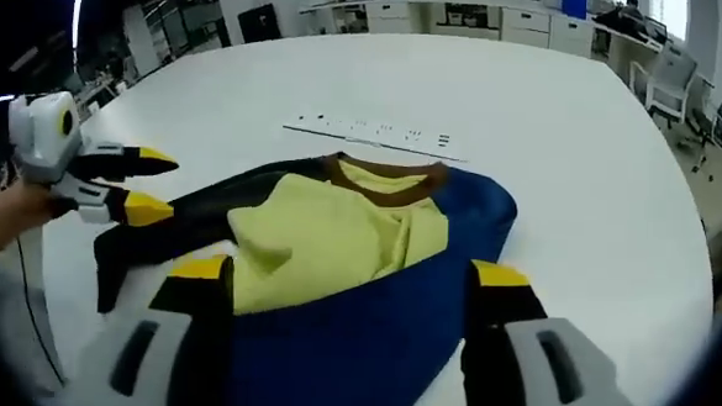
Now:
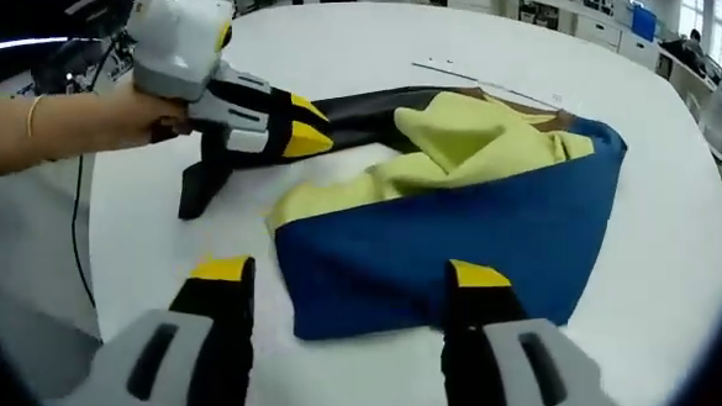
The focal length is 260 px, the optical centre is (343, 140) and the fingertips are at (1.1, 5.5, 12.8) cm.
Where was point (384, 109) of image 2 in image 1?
[224, 206]
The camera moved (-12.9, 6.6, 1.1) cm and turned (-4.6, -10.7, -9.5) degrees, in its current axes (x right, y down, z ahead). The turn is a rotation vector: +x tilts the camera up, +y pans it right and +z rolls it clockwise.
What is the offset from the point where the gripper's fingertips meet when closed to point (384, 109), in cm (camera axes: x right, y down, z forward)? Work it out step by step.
Match in image 1: (224, 206)
Lens distortion: too large to triangulate
Depth ≈ 28.7 cm
Right of the camera = (x − centre x) × depth / focal length = (384 − 343) × 28.7 / 260 = 4.5 cm
Down from the camera = (y − centre y) × depth / focal length = (109 − 140) × 28.7 / 260 = -3.4 cm
Offset = (right, down, depth) − fingertips = (4.5, -3.4, 28.7) − (1.1, 5.5, 12.8) = (3.4, -8.9, 15.9) cm
If I closed now, would that point be between the fingertips? no
